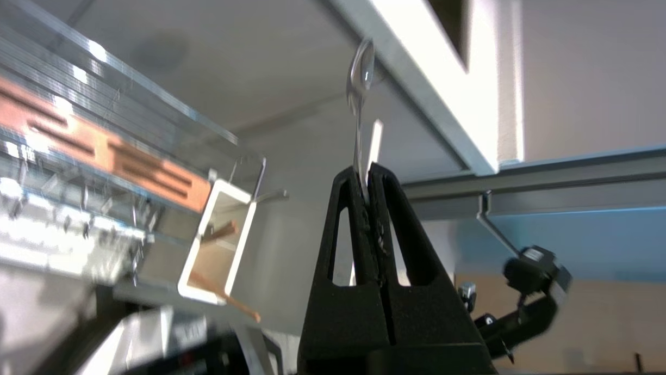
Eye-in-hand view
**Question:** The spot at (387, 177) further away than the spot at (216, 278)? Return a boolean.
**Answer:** False

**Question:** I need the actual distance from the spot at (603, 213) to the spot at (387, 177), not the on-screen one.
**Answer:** 66.2 cm

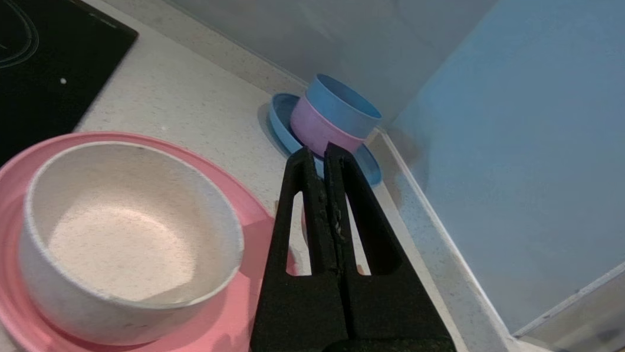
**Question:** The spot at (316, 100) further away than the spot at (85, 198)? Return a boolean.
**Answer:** True

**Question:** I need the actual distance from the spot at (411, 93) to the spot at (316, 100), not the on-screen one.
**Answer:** 29.9 cm

